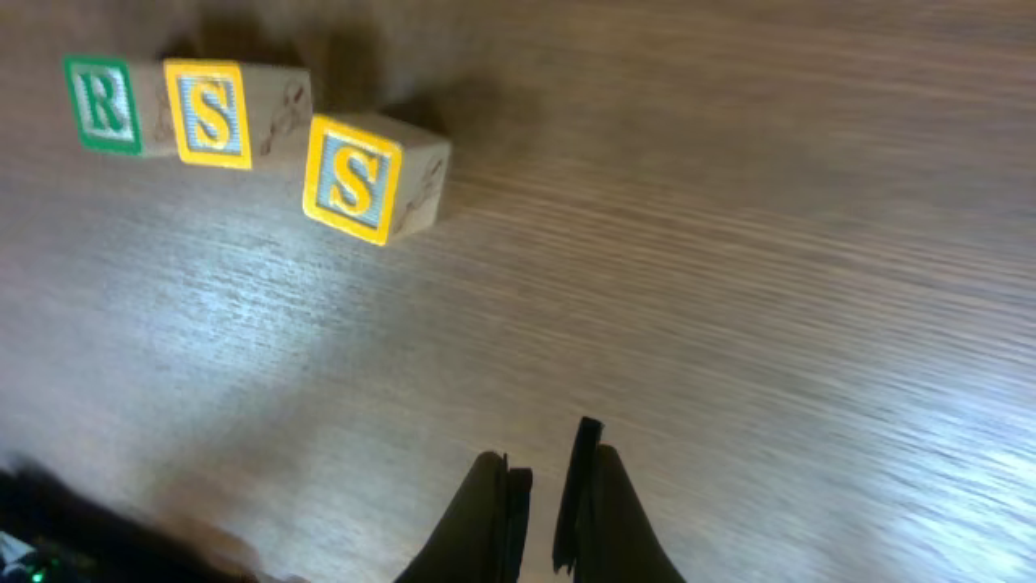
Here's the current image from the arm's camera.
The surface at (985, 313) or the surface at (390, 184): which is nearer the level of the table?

surface at (985, 313)

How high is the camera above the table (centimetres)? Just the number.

16.6

